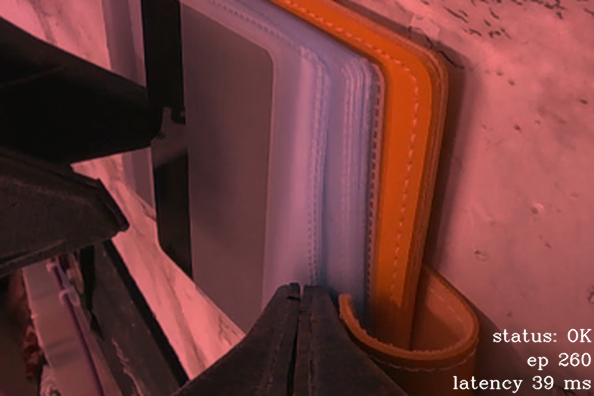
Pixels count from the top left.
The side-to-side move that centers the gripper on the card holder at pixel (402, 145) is 2 centimeters to the right.
